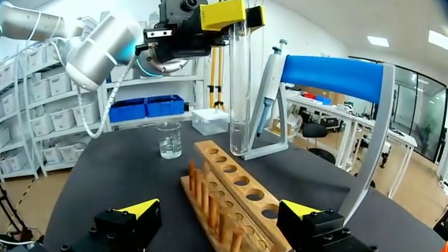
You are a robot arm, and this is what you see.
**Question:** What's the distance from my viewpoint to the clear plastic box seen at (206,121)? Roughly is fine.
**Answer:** The depth is 56 cm.

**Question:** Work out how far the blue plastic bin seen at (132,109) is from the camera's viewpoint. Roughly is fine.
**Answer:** I'd estimate 152 cm.

